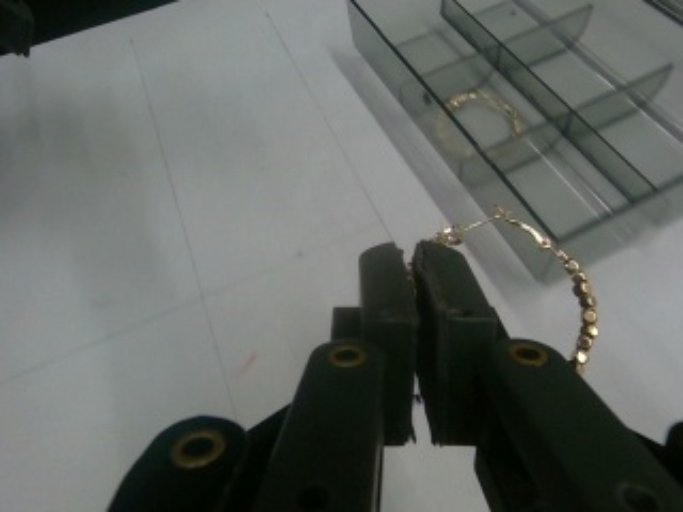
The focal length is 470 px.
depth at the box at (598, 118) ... 22.7 centimeters
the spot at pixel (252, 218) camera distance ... 24.1 centimeters
